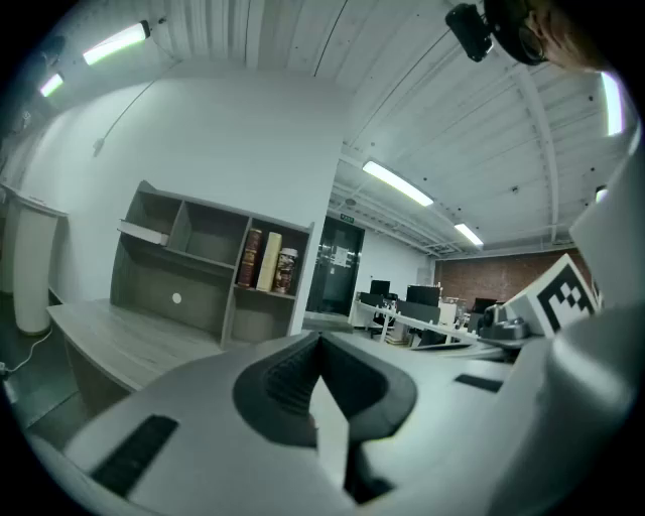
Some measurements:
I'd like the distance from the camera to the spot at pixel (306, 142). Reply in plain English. Its depth is about 2.7 feet.
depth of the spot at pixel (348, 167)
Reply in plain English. Maybe 7.2 feet.
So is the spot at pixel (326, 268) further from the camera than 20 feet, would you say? No
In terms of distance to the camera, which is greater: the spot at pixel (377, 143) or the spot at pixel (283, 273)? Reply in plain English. The spot at pixel (377, 143) lies farther out.
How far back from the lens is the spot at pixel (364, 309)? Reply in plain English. 11.9 feet from the camera.
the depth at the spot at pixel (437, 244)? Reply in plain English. 12.8 feet.
